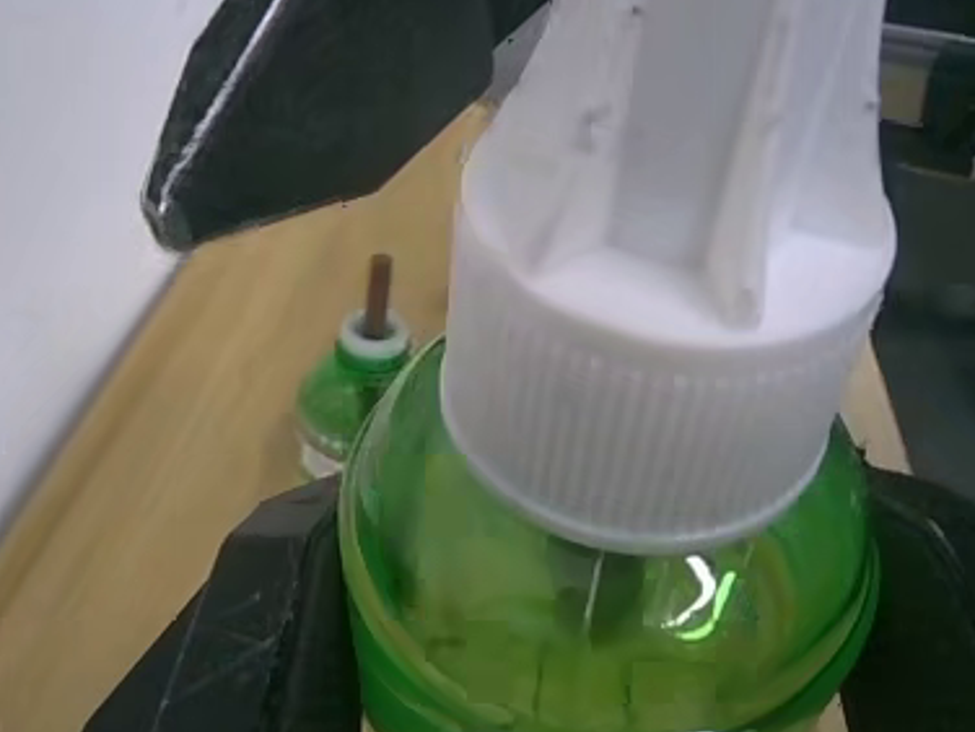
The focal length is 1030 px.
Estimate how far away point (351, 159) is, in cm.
8.9
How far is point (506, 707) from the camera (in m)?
0.070
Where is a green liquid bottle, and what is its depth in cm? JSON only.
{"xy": [618, 613], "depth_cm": 6.6}
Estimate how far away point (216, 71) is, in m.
0.078
